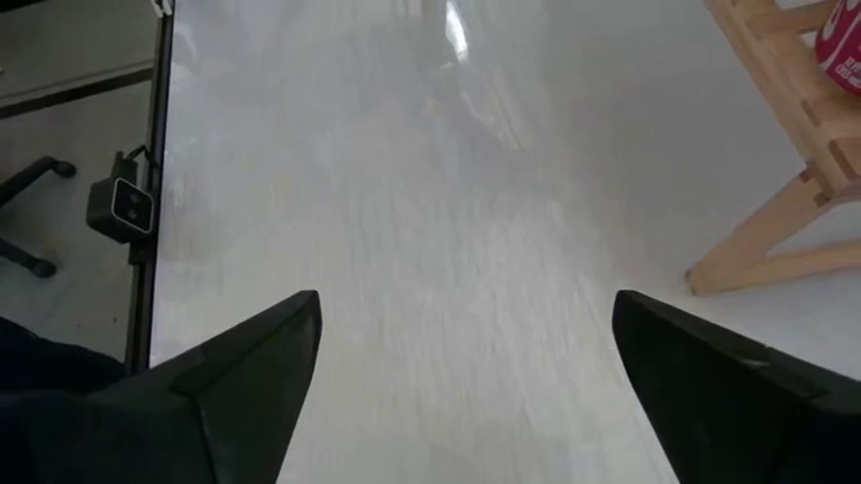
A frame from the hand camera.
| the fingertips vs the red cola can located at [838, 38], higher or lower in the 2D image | lower |
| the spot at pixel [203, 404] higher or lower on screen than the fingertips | lower |
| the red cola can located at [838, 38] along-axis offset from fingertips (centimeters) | 11 |
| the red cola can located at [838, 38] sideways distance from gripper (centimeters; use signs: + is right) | +16 |
